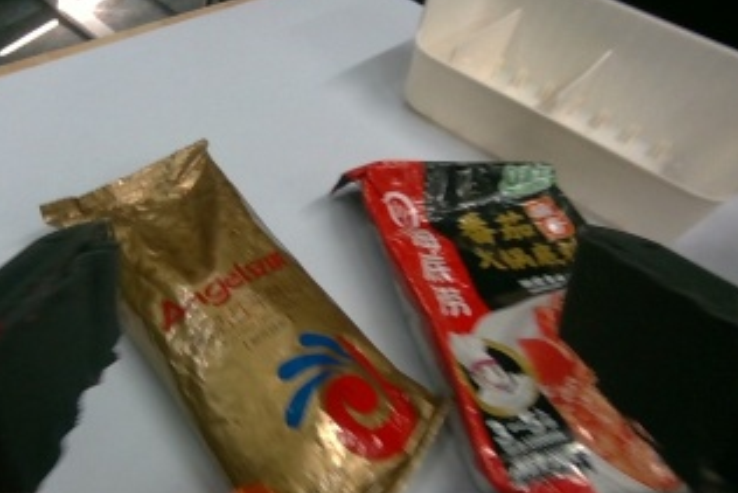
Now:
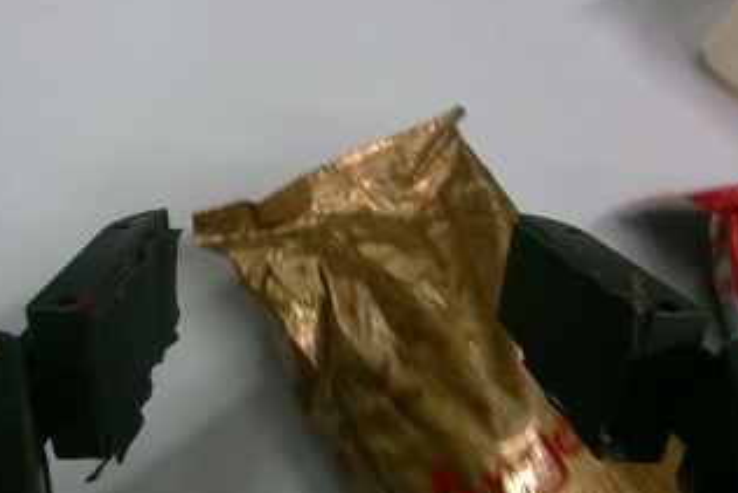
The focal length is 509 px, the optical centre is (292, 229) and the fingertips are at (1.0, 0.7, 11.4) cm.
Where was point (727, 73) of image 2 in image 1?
[419, 109]
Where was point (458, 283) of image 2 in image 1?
[194, 227]
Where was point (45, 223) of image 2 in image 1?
out of view
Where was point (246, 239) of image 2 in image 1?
[74, 218]
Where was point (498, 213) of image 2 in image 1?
[220, 191]
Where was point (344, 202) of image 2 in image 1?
[136, 196]
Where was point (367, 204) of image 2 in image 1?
[151, 196]
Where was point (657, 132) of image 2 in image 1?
[368, 147]
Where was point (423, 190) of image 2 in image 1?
[185, 186]
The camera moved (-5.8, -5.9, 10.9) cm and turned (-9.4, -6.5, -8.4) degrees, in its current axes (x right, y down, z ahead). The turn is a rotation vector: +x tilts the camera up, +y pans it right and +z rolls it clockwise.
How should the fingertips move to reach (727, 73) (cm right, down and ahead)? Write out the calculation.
Match in image 1: (419, 109)
Lens distortion: small
Corrected for the turn = (419, 109) rotated by (9.4, 6.5, 8.4) degrees = (515, 37)
Parallax in x = 515 - 727 = -212 px
Pixels from centre = 515 - 292 = 223 px
Depth = (focal length * move right - pixels from centre * move ahead) / parallax = (509 * (-5.8) - 223 * 10.9) / (-212) = (-2952.2 - 2430.7) / (-212) = -5382.9 / (-212) = 25.4 cm
Right of the camera ≈ 22.0 cm
Down from the camera ≈ -7.9 cm
From the fingertips = (right, down, depth) - fingertips = (22.0, -7.9, 25.4) - (1.0, 0.7, 11.4) = (21.0, -8.6, 14.0) cm
Would the fingertips close on that exact spot? no
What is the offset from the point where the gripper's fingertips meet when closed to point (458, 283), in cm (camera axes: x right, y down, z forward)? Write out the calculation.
Match in image 1: (194, 227)
Lens distortion: small
Corrected for the turn = (194, 227) rotated by (9.4, 6.5, 8.4) degrees = (259, 133)
Parallax in x = 259 - 458 = -199 px
Pixels from centre = 259 - 292 = -33 px
Depth = (focal length * move right - pixels from centre * move ahead) / parallax = (509 * (-5.8) - (-33) * 10.9) / (-199) = (-2952.2 - (-359.7)) / (-199) = -2592.5 / (-199) = 13.0 cm
Right of the camera = (x - centre x) * depth / focal length = (458 - 292) * 13.0 / 509 = 4.2 cm
Down from the camera = (y - centre y) * depth / focal length = (283 - 229) * 13.0 / 509 = 1.4 cm
From the fingertips = (right, down, depth) - fingertips = (4.2, 1.4, 13.0) - (1.0, 0.7, 11.4) = (3.2, 0.7, 1.6) cm
Would the fingertips close on that exact spot? maybe
